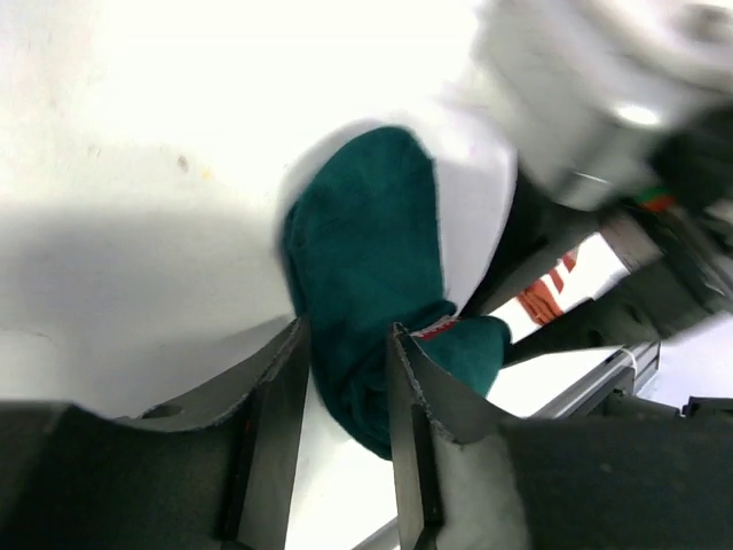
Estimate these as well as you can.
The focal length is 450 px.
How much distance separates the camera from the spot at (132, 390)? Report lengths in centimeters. 12.4 centimeters
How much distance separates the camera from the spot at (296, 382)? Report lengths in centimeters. 10.5 centimeters
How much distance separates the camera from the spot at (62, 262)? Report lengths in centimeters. 10.8 centimeters
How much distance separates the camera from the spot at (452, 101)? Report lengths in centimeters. 21.8 centimeters
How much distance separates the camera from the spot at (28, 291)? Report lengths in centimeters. 10.4 centimeters
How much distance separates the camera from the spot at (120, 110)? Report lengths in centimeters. 11.3 centimeters
